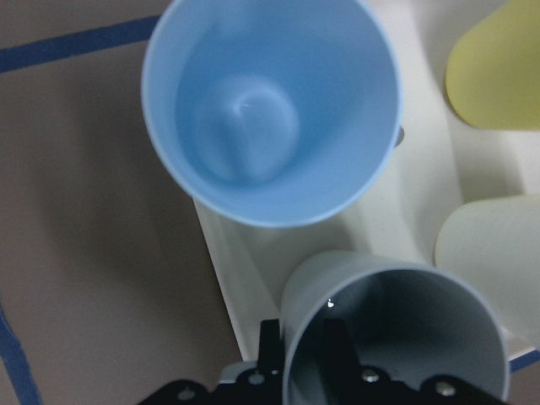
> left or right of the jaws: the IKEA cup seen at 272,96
Left.
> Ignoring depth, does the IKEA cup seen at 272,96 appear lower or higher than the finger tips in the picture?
The IKEA cup seen at 272,96 is higher in the picture.
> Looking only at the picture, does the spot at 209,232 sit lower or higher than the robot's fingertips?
The spot at 209,232 is higher in the picture.
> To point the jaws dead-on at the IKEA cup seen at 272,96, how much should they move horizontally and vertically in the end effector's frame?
1 centimeter left, then 10 centimeters up.
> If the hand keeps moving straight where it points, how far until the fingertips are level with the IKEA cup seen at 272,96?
4 centimeters.
